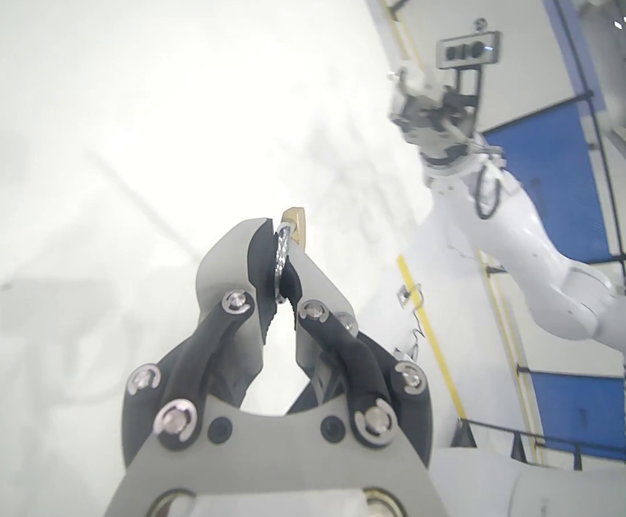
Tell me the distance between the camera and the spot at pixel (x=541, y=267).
about 0.431 metres
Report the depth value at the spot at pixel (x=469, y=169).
about 0.378 metres
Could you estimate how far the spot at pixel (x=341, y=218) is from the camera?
about 0.425 metres
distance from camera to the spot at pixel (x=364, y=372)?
about 0.075 metres
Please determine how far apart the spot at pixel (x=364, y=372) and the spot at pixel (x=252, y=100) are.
about 0.334 metres
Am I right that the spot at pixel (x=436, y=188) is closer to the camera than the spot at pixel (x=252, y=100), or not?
no
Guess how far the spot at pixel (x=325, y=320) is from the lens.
about 0.090 metres
